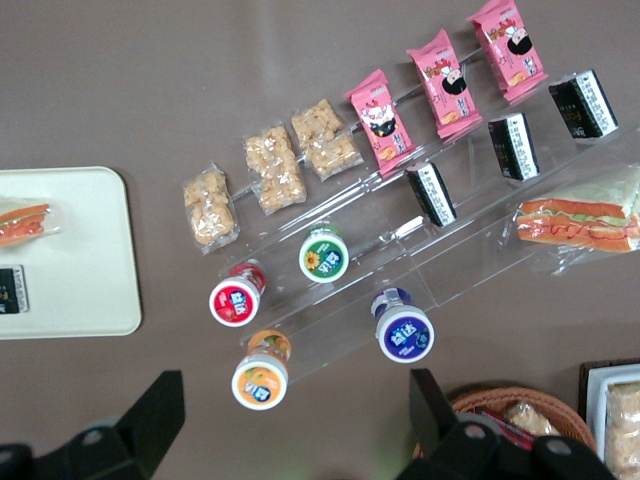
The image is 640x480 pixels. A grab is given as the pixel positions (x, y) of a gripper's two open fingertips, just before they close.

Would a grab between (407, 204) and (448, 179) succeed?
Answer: Yes

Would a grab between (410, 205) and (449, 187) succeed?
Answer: Yes

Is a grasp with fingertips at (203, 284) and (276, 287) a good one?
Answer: Yes

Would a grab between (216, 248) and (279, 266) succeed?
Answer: No

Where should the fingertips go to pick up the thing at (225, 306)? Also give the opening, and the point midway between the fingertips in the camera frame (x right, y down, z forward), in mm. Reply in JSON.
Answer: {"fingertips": [[212, 278], [265, 312]], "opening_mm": 75, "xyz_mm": [-102, 66, 463]}

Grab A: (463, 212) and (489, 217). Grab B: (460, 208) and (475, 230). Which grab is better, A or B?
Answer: B

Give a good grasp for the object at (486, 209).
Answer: [[471, 205], [480, 224]]

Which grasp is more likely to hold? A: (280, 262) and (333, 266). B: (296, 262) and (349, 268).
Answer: B

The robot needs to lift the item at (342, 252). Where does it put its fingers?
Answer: [[293, 252], [355, 253]]

